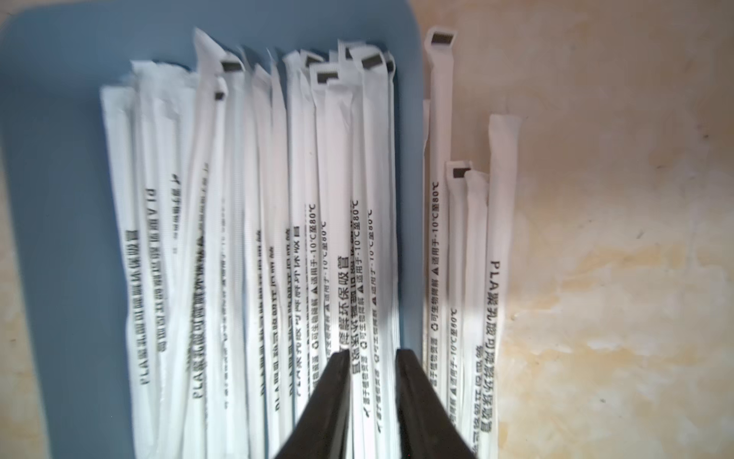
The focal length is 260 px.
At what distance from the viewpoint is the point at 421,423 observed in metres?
0.07

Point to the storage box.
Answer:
(59, 159)

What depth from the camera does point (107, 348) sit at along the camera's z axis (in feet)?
0.49

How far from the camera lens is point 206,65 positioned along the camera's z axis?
0.12 m

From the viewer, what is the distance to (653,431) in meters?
0.14

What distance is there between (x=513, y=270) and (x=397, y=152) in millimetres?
85

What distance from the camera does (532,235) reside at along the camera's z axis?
13.5 centimetres

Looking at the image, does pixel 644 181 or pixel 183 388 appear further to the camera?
pixel 183 388

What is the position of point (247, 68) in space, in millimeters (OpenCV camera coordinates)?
(-58, -73, 126)

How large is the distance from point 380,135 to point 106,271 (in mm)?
170

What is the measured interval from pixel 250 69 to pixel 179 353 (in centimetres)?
14.7

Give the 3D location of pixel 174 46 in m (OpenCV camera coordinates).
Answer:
(-0.089, -0.079, 0.120)

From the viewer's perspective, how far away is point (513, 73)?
12.9cm

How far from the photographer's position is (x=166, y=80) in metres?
0.13

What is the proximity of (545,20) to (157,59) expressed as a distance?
0.19 m

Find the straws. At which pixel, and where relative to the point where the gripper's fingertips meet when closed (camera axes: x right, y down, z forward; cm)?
(301,239), offset (-3.4, -4.5, 4.0)

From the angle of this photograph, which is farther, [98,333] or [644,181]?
[98,333]

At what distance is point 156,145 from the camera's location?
0.14 meters
